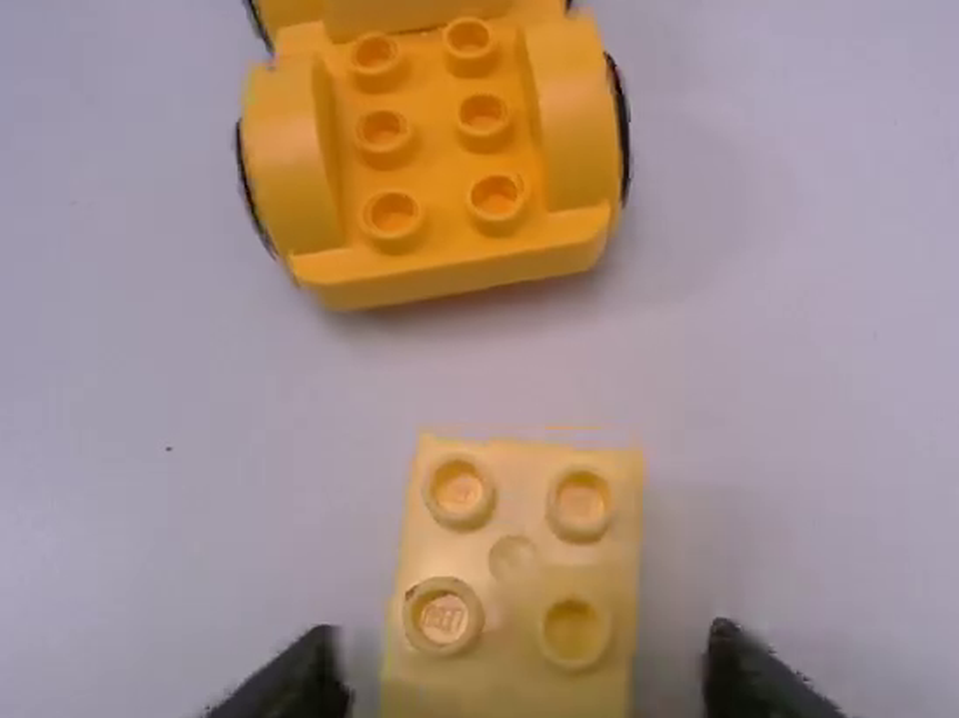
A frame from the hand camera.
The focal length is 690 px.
**Question:** Along the approach direction, how far must the gripper still advance to reach the yellow assembly seen at x=434, y=131 in centimeters?
**Answer:** 5.0 centimeters.

